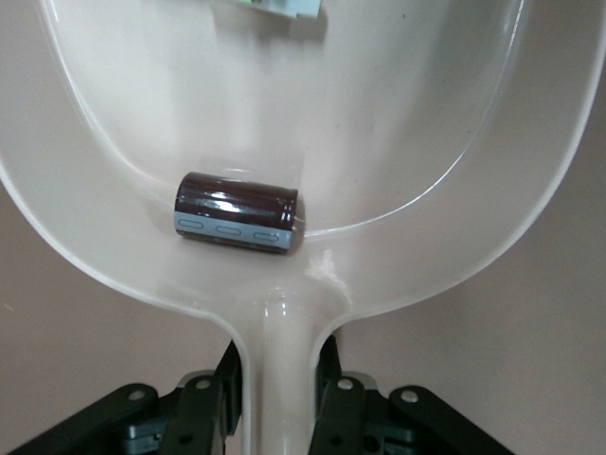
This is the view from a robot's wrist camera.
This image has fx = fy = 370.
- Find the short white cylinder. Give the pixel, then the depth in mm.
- The camera can't see the short white cylinder from here.
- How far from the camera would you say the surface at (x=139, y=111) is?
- The surface at (x=139, y=111) lies at roughly 177 mm from the camera.
